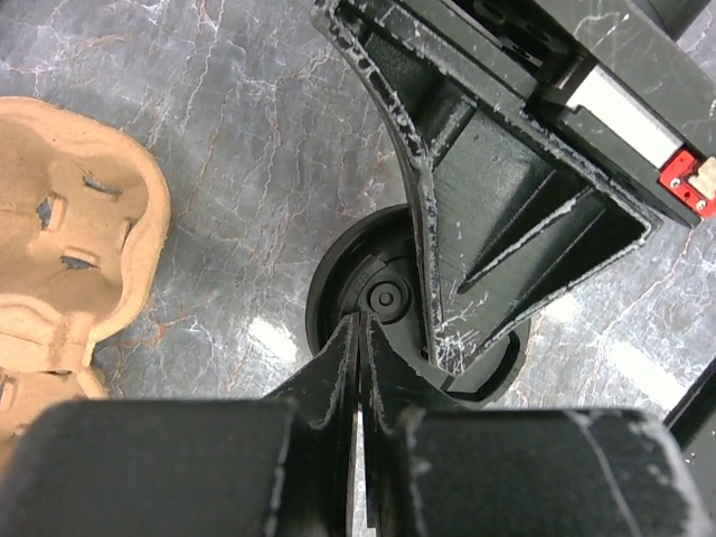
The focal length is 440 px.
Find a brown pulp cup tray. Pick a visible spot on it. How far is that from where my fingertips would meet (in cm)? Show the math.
Where the fingertips would meet: at (359, 325), depth ≈ 14.9 cm
Brown pulp cup tray: at (83, 190), depth ≈ 23.9 cm
Ahead = object depth − fingertip depth = 23.9 − 14.9 = 9.0 cm
Right of the fingertips ≈ -15.3 cm
Down from the fingertips ≈ -6.2 cm
Straight-line distance = √(ahead² + right² + down²) = √(9.0² + (-15.3)² + (-6.2)²) = 18.8 cm
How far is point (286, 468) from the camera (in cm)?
3.6
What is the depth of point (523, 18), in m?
0.09
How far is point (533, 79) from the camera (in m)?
0.09
